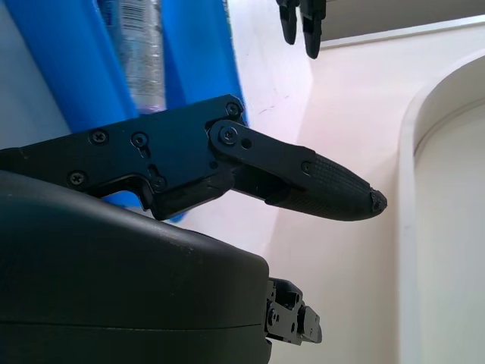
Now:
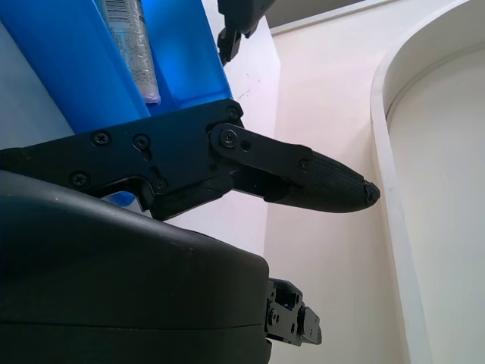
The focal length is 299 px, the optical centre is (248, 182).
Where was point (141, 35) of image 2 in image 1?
[154, 45]
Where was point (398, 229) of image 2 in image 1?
[408, 276]
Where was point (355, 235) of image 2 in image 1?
[364, 271]
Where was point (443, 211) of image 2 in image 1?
[464, 261]
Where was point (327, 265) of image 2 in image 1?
[329, 298]
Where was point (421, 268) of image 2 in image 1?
[431, 320]
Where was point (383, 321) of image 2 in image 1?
out of view
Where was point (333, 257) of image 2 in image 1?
[336, 291]
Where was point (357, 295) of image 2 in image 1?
[356, 336]
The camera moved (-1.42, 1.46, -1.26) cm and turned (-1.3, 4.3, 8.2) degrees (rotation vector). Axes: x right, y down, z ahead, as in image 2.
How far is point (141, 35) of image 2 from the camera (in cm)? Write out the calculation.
Match in image 1: (154, 45)
Lens distortion: small
With the camera's turn undone = (154, 45) rotated by (1.3, -4.3, -8.2) degrees = (108, 50)
Disparity in x = 108 - 141 = -33 px
Pixels from centre = 108 - 248 = -140 px
Depth = (focal length * move right - pixels from centre * move ahead) / disparity = (299 * (-1.42) - (-140) * (-1.26)) / (-33) = (-424.58 - 176.4) / (-33) = -600.98 / (-33) = 18.2 cm
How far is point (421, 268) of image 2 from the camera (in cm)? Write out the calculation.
Match in image 1: (431, 320)
Lens distortion: small
With the camera's turn undone = (431, 320) rotated by (1.3, -4.3, -8.2) degrees = (416, 282)
Disparity in y = 282 - 268 = 14 px
Pixels from centre = 282 - 182 = 100 px
Depth = (focal length * move down - pixels from centre * move ahead) / disparity = (299 * 1.46 - 100 * (-1.26)) / 14 = (436.54 - (-126)) / 14 = 562.54 / 14 = 40.2 cm
